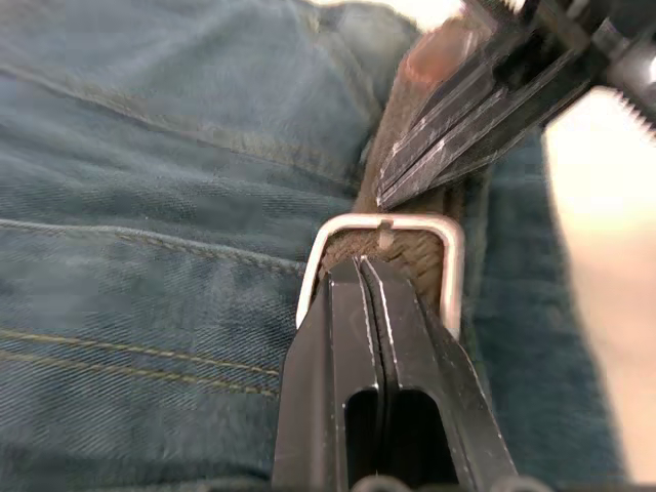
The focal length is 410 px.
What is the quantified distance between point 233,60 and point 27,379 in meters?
0.18

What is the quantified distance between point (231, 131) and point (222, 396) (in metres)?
0.12

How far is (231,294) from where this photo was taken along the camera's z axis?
0.399 ft

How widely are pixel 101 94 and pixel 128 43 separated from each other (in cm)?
4.7

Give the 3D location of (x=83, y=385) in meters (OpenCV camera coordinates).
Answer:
(-0.061, 0.036, 0.101)

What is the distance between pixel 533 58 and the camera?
0.12m

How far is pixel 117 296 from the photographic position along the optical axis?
0.12 meters

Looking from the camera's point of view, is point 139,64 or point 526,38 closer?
point 526,38

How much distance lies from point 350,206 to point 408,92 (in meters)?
0.05

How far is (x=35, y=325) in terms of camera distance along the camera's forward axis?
109 millimetres

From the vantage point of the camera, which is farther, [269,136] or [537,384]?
[269,136]

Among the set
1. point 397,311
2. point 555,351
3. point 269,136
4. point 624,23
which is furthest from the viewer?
point 269,136

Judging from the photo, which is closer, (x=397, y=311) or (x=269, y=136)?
(x=397, y=311)

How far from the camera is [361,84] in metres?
0.22

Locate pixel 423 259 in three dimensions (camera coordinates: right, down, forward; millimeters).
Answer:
(26, 4, 105)

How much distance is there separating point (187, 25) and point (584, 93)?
21.0 cm

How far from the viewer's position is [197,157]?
0.540ft

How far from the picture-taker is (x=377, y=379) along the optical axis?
0.192 feet

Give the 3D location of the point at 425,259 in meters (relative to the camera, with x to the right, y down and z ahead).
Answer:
(0.026, 0.004, 0.105)

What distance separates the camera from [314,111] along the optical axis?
199 millimetres

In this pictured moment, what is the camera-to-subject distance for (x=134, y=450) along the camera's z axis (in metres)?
0.09

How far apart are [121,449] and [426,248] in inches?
3.52

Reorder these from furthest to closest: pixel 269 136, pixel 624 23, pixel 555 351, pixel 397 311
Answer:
pixel 269 136
pixel 555 351
pixel 624 23
pixel 397 311
